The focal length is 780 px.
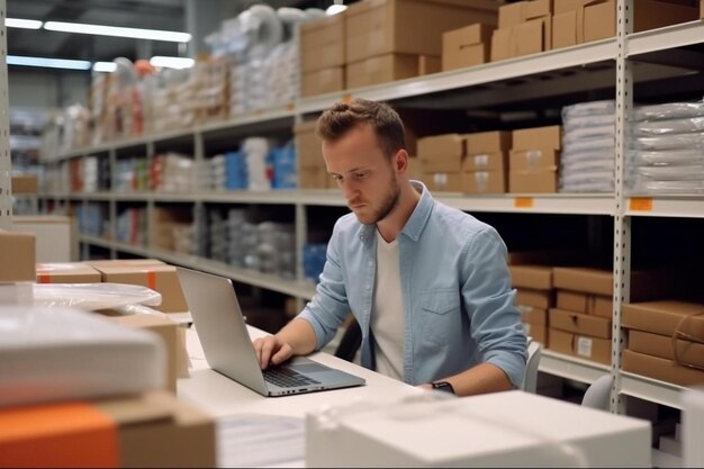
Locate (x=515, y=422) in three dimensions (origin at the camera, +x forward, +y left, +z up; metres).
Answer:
(0.96, -0.20, -0.23)

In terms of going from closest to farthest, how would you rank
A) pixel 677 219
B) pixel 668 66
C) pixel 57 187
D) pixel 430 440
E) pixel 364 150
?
pixel 430 440 < pixel 364 150 < pixel 668 66 < pixel 677 219 < pixel 57 187

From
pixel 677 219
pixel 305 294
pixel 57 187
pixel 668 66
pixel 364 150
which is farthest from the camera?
pixel 57 187

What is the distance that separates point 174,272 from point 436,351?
859mm

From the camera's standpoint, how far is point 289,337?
198 centimetres

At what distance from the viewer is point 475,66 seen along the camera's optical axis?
2.80 m

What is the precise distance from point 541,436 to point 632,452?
14cm

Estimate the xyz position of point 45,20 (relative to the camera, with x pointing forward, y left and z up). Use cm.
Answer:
(977, 383, 267)

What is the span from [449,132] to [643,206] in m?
1.34

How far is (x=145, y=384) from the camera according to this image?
894 mm

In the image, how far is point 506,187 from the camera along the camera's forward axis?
2.77 m

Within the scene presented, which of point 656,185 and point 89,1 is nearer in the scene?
point 656,185

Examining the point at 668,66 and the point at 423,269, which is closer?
the point at 423,269

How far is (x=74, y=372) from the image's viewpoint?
863 millimetres

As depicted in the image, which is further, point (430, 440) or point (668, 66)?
point (668, 66)

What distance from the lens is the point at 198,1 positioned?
26.5 ft

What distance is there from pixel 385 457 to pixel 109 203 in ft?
24.0

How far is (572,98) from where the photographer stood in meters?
3.46

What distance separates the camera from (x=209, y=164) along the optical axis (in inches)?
203

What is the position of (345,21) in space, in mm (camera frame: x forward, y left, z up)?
(3553, 28, 966)

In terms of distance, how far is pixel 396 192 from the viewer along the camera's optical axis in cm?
206

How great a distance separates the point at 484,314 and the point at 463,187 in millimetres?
1087

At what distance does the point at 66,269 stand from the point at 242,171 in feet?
8.05
